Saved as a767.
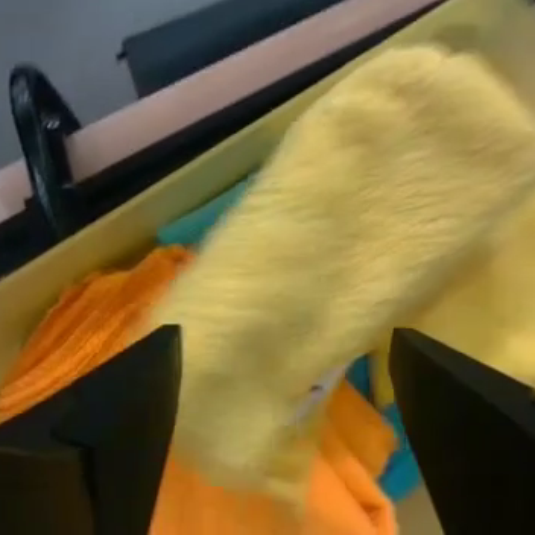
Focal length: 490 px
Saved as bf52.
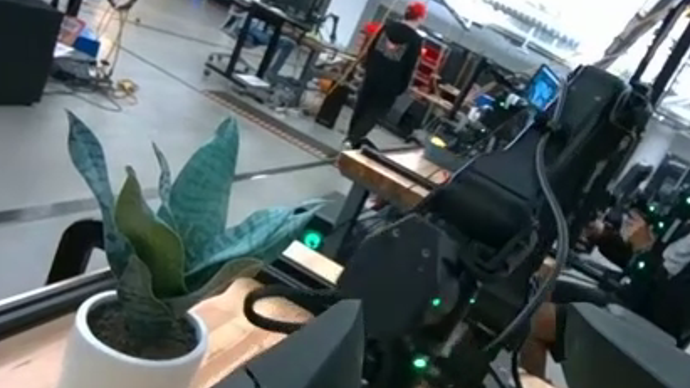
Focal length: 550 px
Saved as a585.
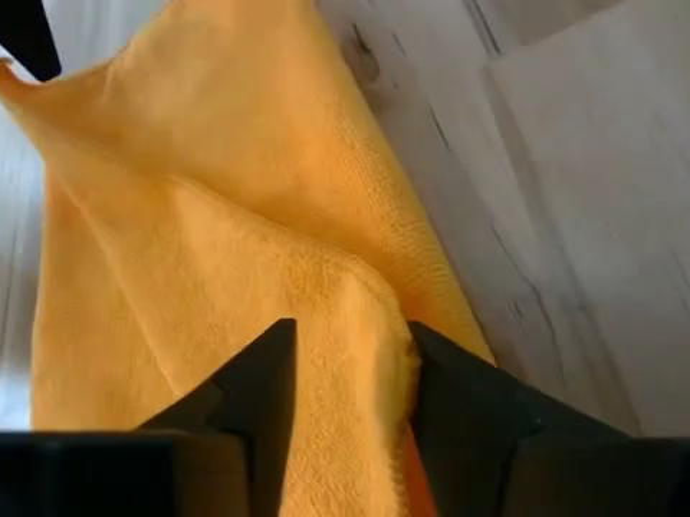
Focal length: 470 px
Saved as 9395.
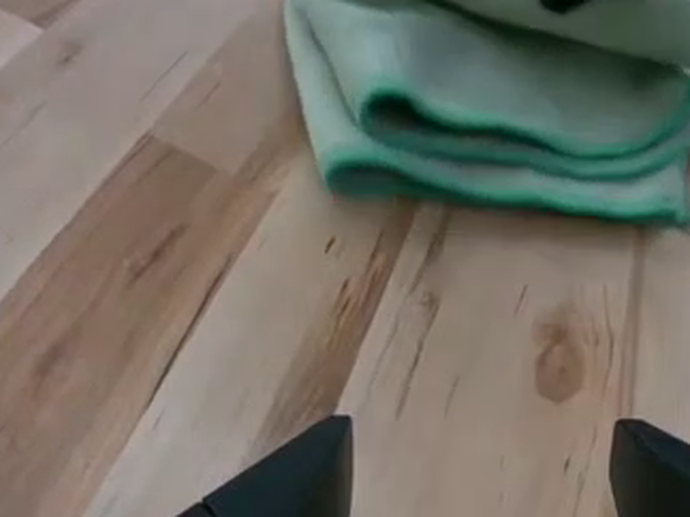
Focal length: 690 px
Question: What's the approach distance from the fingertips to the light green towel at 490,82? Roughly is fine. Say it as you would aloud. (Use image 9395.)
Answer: seven inches

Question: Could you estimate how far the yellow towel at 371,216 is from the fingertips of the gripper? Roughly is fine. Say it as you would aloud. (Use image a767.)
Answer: three inches

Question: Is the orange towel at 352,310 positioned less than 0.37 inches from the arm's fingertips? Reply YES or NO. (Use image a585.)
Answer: NO

